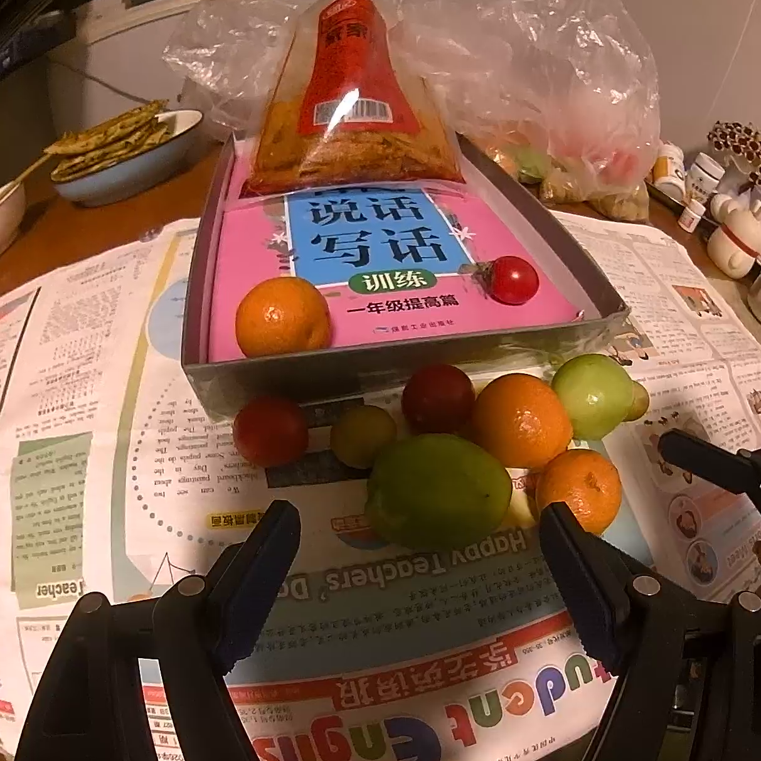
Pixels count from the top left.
Moving the red cherry tomato at (512, 280) the greatest distance sideways to touch a side border, which border, left or right, would it touch?
left
Panning which way, left or right, would bring the red cherry tomato at (512, 280) through the centre of the view before it exits?
right
For a time-of-flight sensor at the lens, would the large green fruit at (436, 489) or the pink book return its echo earlier? Answer the pink book or the large green fruit at (436, 489).
the large green fruit
